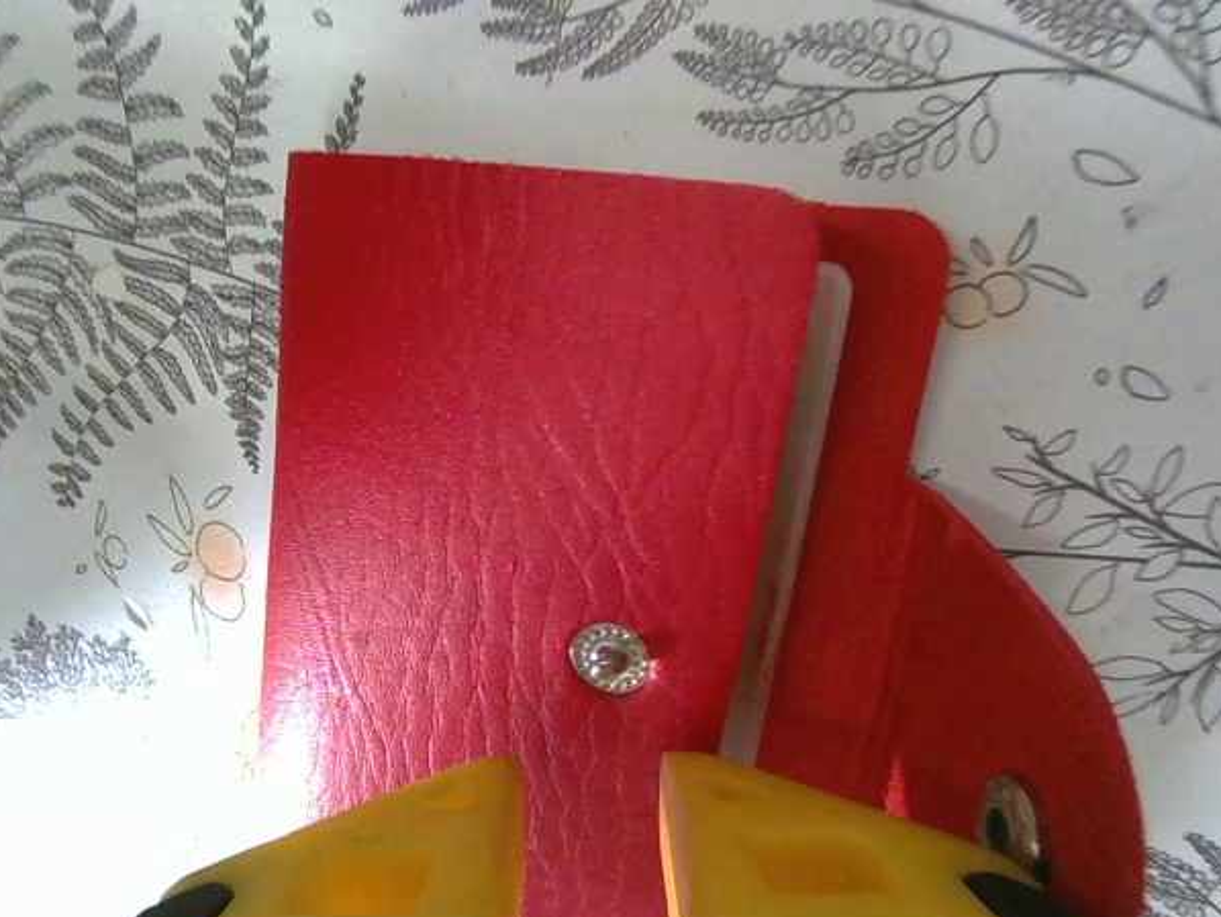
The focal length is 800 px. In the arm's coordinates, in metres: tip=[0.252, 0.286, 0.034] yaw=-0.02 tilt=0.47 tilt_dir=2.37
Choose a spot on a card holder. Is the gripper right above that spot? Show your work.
Card holder: at (517, 470)
Where the gripper would land: (611, 768)
Error right in the picture: about -0.011 m
Error up in the picture: about 0.037 m
Picture right, in the arm's axes = (cos(yaw), sin(yaw)) = (cos(-0.02), sin(-0.02)) = (1.000, -0.020)
Picture up, in the arm's axes = (-sin(yaw), cos(yaw)) = (0.020, 1.000)
Move = error right * picture right + error up * picture up = -0.011 * (1.000, -0.020) + 0.037 * (0.020, 1.000) = (-0.010, 0.037) m
Target = tip + move = (0.252, 0.286) + (-0.010, 0.037) = (0.242, 0.323) m
Distance to move = sqrt((-0.010)^2 + 0.037^2) = 0.038 m
Lined up (within 0.02 m)? 0.038 >= 0.02, so no
